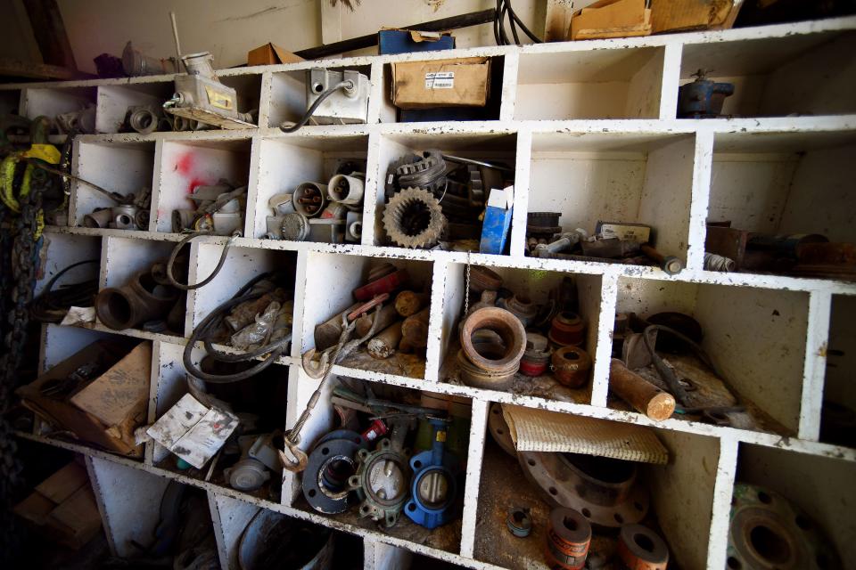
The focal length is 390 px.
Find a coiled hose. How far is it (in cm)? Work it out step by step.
Pixel: (230, 357)
Endpoints: (200, 378), (273, 273)
Size in pixels = sqrt((273 - 200)^2 + (378 - 273)^2) = 128 px
Actual size ≈ 28.2 cm
Distance = focal length * actual size / size in pixels = 390 * 28.2 / 128 = 85.9 cm
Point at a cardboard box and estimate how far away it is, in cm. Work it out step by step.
Pixel: (98, 395)
Endpoints: (28, 408), (148, 383)
Size in pixels = sqrt((148 - 28)^2 + (408 - 383)^2) = 123 px
Actual size ≈ 29.8 cm
Distance = focal length * actual size / size in pixels = 390 * 29.8 / 123 = 94.5 cm
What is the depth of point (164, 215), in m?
0.992
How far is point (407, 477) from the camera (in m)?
0.857
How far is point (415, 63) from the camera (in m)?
0.784
